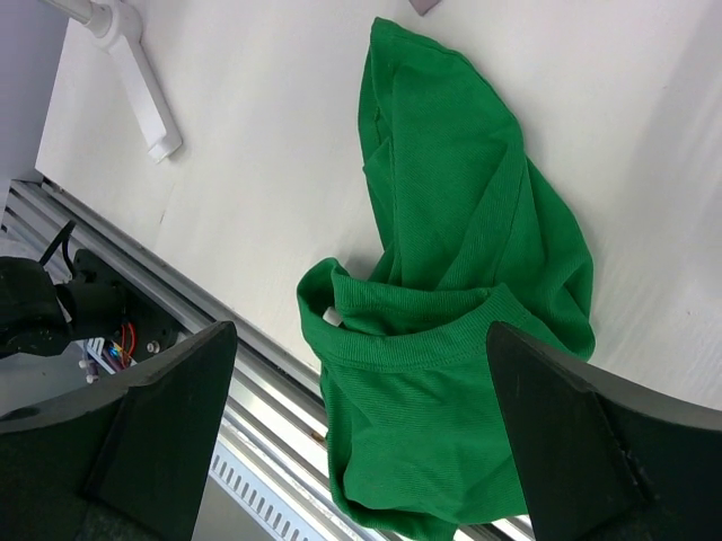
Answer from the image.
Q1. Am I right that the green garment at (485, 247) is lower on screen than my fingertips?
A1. No.

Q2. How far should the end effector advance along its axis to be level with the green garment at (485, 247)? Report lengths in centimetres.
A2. Roughly 11.6 centimetres.

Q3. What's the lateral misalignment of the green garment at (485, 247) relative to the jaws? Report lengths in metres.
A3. Looks like 0.080 metres right.

